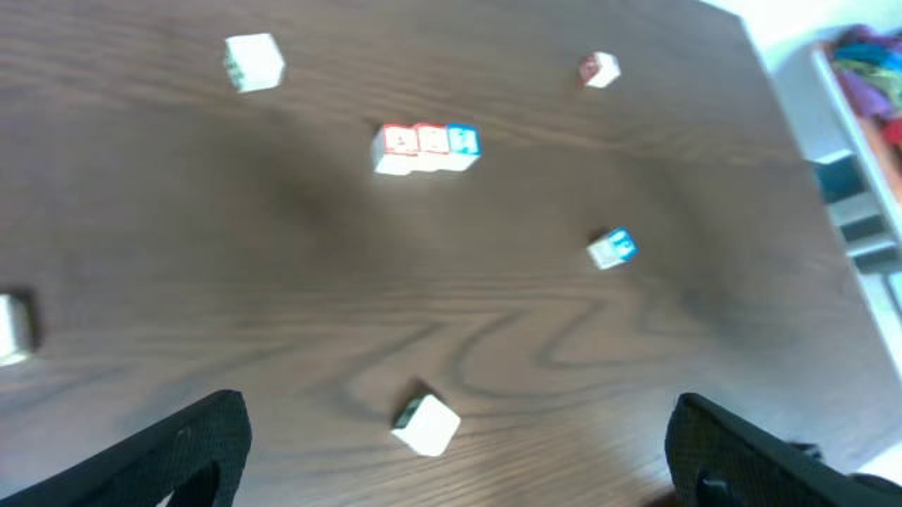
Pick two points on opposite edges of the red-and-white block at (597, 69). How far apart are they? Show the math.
Actual size: about 4.8 cm
Endpoints: (579, 69), (619, 69)
Size in pixels = 619 - 579 = 40 px
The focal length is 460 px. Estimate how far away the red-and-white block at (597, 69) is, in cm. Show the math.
Depth = focal length * actual size / size in pixels = 460 * 4.8 / 40 = 55.2 cm
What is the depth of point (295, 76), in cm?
38.7
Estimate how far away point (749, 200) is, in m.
0.686
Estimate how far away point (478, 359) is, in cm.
38.6
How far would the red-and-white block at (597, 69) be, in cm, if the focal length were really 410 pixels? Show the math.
Depth = focal length * actual size / size in pixels = 410 * 4.8 / 40 = 49.2 cm
